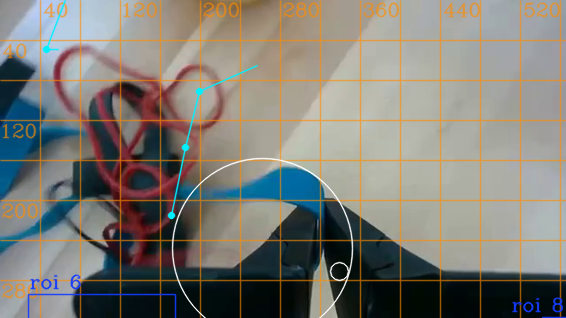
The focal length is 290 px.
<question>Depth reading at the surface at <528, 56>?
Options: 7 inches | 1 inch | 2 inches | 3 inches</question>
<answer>7 inches</answer>
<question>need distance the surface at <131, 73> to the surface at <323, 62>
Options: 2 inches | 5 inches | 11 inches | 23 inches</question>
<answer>5 inches</answer>
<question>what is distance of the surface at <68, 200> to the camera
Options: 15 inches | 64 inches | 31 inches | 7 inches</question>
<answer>7 inches</answer>
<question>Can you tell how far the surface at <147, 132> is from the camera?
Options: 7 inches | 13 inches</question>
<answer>7 inches</answer>
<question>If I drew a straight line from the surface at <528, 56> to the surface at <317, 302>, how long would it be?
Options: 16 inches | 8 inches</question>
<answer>8 inches</answer>
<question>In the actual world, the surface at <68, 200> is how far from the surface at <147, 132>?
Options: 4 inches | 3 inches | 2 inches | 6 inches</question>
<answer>3 inches</answer>
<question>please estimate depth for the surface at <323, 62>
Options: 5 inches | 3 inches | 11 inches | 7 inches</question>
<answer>7 inches</answer>
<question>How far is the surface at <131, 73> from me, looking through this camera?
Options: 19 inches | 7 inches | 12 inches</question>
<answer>7 inches</answer>
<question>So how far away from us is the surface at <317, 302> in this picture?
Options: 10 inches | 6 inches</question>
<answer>6 inches</answer>
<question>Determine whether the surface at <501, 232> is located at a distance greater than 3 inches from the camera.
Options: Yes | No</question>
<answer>Yes</answer>
